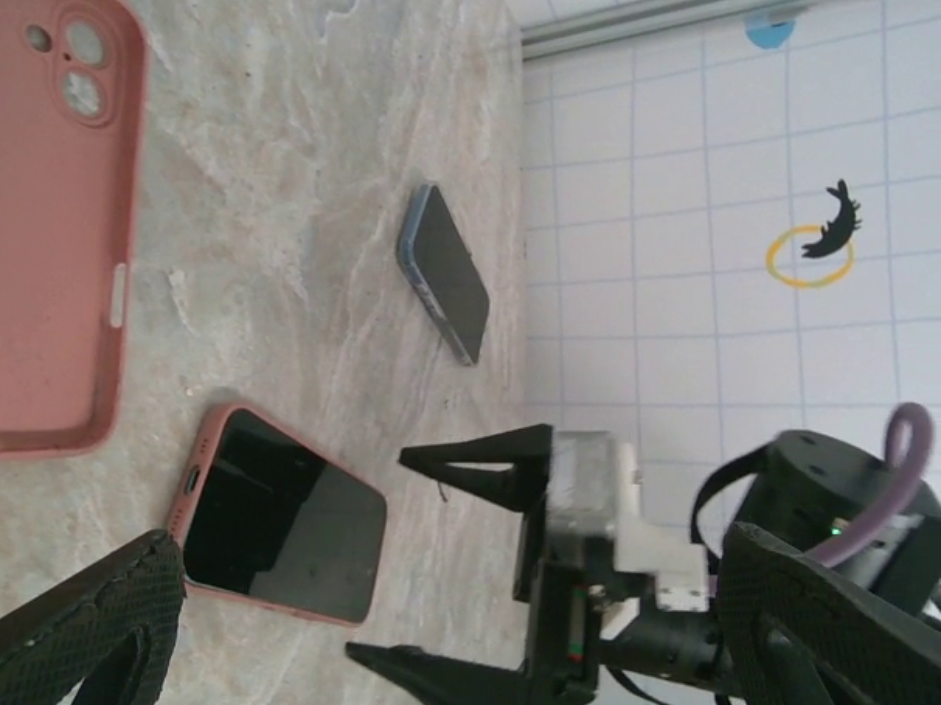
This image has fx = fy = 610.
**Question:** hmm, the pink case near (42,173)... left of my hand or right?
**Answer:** It's left for the pink case near (42,173).

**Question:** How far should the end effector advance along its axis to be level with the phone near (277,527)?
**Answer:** About 5.3 inches.

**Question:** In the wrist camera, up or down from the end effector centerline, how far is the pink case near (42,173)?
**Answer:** Offset is 1.4 inches up.

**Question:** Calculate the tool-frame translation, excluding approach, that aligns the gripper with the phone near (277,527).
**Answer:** It's 3.0 inches left and 4.8 inches down.

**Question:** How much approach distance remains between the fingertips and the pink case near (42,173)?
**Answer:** 4.7 inches ahead.

